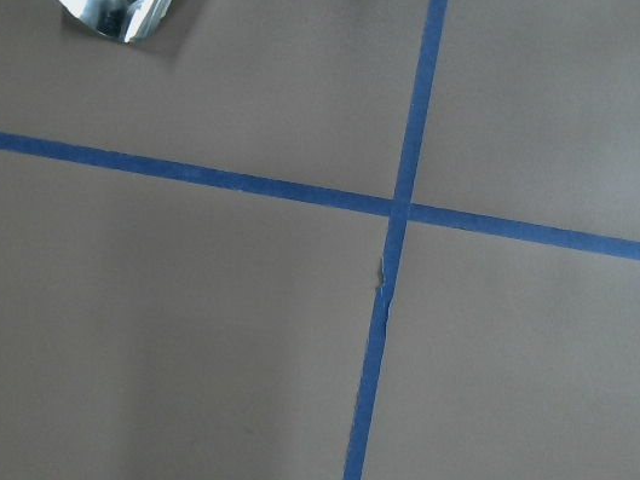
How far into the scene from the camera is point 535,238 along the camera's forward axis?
0.315 m

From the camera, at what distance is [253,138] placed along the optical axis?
1.052ft

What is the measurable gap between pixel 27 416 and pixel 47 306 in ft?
0.214

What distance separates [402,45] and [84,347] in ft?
0.828

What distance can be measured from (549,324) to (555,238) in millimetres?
49

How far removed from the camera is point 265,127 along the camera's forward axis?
0.320 meters

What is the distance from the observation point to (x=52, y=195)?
326 mm

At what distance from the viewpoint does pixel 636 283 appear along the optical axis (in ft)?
1.029

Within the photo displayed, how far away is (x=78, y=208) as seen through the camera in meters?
0.326

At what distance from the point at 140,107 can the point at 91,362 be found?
15.0 centimetres

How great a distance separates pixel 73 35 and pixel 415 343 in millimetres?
265

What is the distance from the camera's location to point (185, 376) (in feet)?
1.067

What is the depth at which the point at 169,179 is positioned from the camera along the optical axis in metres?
0.323

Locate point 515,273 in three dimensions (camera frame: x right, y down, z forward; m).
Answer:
(0.111, 0.019, 0.316)

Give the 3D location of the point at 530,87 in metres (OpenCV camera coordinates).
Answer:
(0.119, -0.087, 0.313)

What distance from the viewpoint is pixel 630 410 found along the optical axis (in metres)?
0.315

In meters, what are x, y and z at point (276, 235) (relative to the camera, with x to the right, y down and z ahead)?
(-0.025, -0.003, 0.321)

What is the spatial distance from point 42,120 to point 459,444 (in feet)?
0.995
